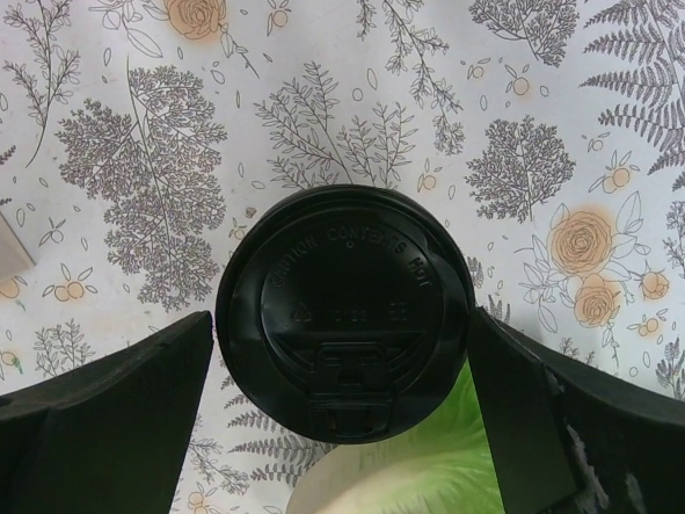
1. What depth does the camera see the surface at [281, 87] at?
24.3 cm.
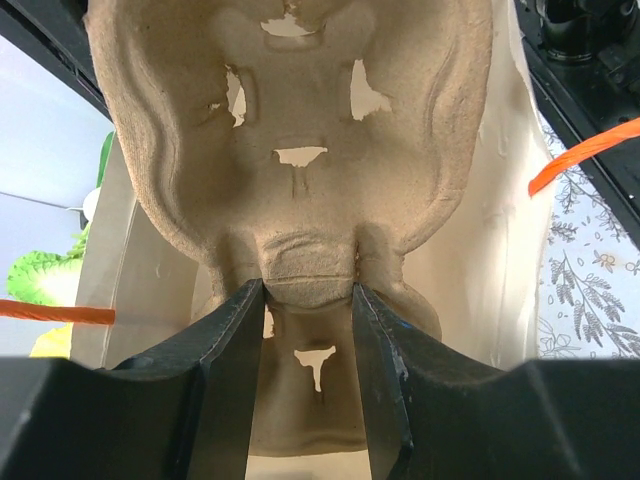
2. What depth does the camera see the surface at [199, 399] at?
6.3 cm.
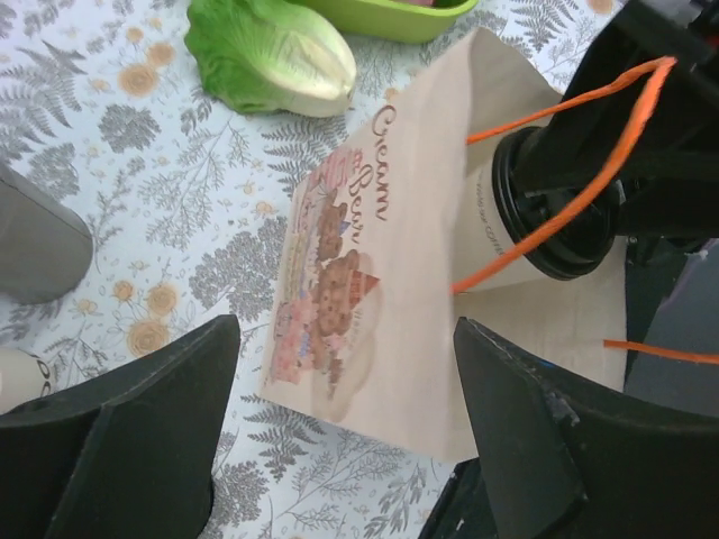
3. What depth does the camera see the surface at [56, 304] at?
42.9 cm.
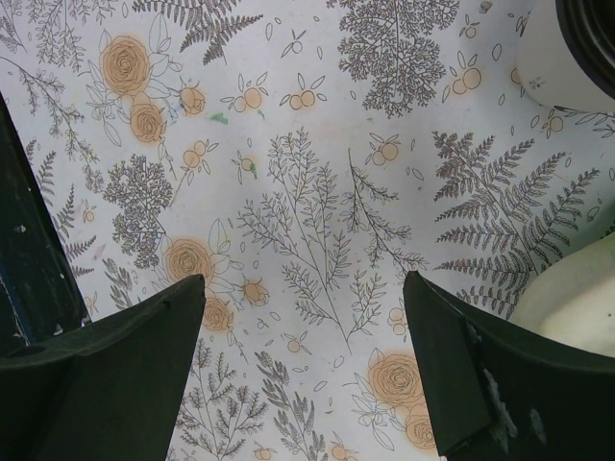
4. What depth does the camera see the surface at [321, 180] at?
24.4 cm.
